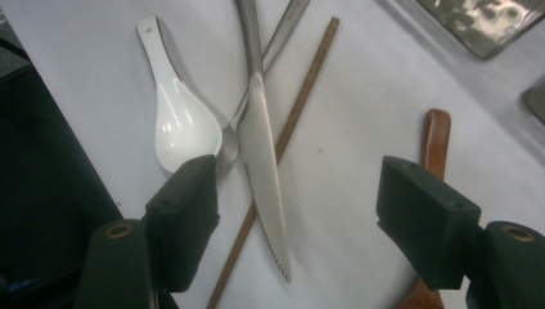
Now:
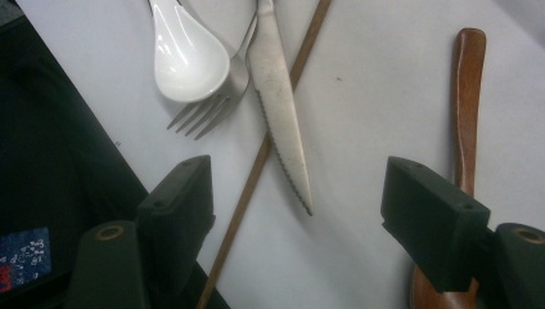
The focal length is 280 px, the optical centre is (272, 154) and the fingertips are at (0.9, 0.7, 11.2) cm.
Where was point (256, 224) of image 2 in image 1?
[241, 284]
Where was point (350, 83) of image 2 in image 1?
[330, 154]
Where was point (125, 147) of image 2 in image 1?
[125, 207]
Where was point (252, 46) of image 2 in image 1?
[243, 119]
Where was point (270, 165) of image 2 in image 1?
[255, 230]
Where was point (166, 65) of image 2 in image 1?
[166, 141]
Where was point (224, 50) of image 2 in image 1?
[217, 123]
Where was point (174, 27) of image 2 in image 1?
[174, 101]
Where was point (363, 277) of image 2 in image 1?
out of view
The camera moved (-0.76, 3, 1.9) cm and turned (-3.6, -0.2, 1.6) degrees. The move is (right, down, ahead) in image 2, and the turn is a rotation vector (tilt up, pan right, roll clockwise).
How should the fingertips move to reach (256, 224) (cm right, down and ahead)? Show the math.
Match in image 1: (241, 284)
Lens distortion: small
Corrected for the turn = (241, 284) rotated by (3.6, 0.2, -1.6) degrees = (246, 264)
Disparity in y = 264 - 224 = 40 px
Pixels from centre = 264 - 154 = 110 px
Depth = (focal length × move down - pixels from centre × move ahead) / disparity = (280 × 3 - 110 × 1.9) / 40 = (840 - 209) / 40 = 631 / 40 = 15.8 cm
Right of the camera = (x - centre x) × depth / focal length = (256 - 272) × 15.8 / 280 = -0.9 cm
Down from the camera = (y - centre y) × depth / focal length = (224 - 154) × 15.8 / 280 = 4.0 cm
Offset = (right, down, depth) - fingertips = (-0.9, 4.0, 15.8) - (0.9, 0.7, 11.2) = (-1.8, 3.3, 4.6) cm
Would the fingertips close on that exact spot? no
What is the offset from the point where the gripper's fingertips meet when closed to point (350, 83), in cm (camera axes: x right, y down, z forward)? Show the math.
Match in image 1: (330, 154)
Lens distortion: small
Corrected for the turn = (330, 154) rotated by (3.6, 0.2, -1.6) degrees = (331, 135)
Disparity in y = 135 - 83 = 52 px
Pixels from centre = 135 - 154 = -19 px
Depth = (focal length × move down - pixels from centre × move ahead) / disparity = (280 × 3 - (-19) × 1.9) / 52 = (840 - (-36.1)) / 52 = 876.1 / 52 = 16.8 cm
Right of the camera = (x - centre x) × depth / focal length = (350 - 272) × 16.8 / 280 = 4.7 cm
Down from the camera = (y - centre y) × depth / focal length = (83 - 154) × 16.8 / 280 = -4.3 cm
Offset = (right, down, depth) - fingertips = (4.7, -4.3, 16.8) - (0.9, 0.7, 11.2) = (3.8, -5.0, 5.6) cm
Would the fingertips close on that exact spot? no
